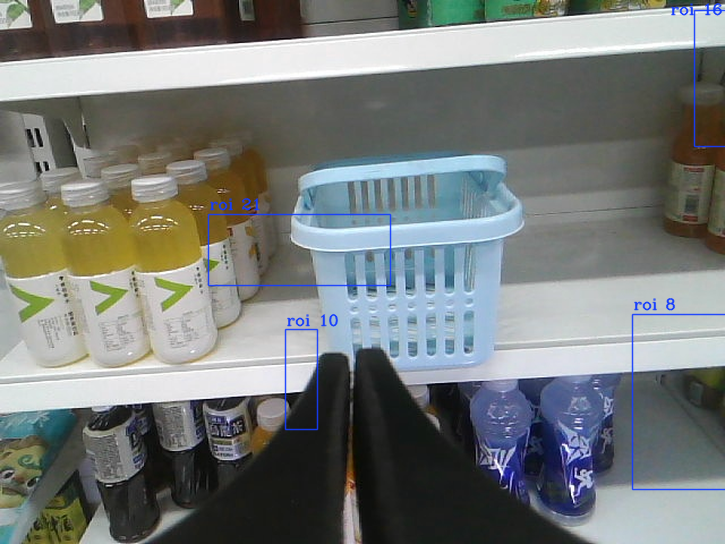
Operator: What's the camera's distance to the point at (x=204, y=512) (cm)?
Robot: 6
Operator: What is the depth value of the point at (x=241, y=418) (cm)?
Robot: 71
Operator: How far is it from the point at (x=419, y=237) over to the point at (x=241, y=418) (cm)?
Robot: 39
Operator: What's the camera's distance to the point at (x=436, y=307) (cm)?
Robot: 49
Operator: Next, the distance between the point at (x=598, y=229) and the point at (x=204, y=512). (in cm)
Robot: 85
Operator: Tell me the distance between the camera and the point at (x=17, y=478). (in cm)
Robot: 73
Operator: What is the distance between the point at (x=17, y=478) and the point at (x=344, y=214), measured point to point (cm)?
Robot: 54
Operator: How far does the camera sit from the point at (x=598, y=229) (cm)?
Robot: 82
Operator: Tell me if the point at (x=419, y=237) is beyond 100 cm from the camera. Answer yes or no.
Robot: no
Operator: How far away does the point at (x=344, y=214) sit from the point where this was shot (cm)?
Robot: 70
